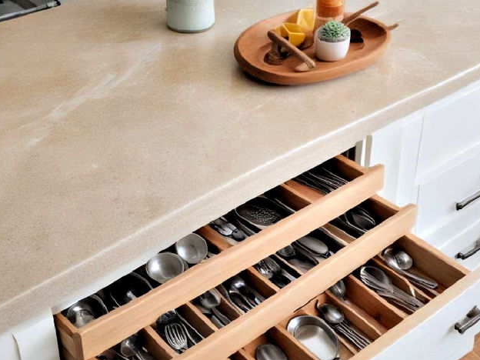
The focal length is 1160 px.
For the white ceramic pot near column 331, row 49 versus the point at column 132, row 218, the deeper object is the white ceramic pot near column 331, row 49.
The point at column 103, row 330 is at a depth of 2.32 m.
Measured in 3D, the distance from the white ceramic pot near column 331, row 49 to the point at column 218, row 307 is 0.68 m.
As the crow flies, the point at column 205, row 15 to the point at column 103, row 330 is 0.99 m.
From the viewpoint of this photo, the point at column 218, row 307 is 2.62 m away.
